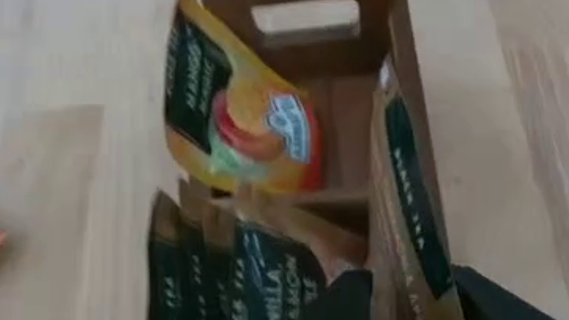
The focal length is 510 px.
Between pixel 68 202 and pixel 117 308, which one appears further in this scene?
pixel 68 202

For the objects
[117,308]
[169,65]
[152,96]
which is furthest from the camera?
[152,96]

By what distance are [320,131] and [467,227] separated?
68 mm

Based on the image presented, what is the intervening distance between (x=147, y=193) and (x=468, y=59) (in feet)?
0.51

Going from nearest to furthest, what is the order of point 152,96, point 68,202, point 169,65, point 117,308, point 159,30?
1. point 169,65
2. point 117,308
3. point 68,202
4. point 152,96
5. point 159,30

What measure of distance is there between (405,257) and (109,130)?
0.606ft

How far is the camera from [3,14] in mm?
299

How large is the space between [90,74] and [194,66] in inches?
4.71

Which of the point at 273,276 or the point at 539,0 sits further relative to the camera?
the point at 539,0

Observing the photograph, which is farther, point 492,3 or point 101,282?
point 492,3

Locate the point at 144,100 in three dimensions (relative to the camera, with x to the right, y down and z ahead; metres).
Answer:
(-0.064, -0.028, 0.251)

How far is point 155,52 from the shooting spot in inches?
10.44

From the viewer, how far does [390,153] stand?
9.9cm

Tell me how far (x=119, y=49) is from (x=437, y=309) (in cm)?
22.6

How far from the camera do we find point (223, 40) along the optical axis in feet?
0.58

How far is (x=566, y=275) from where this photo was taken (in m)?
0.17

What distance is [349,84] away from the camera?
0.22 metres

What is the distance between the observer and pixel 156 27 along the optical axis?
0.898 ft

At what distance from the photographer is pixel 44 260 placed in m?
0.22

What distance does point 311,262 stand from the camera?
0.416ft

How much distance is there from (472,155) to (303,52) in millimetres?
81

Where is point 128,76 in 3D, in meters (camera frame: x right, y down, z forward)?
(-0.074, -0.040, 0.261)

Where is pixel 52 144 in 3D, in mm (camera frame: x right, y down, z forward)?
(-104, -7, 248)
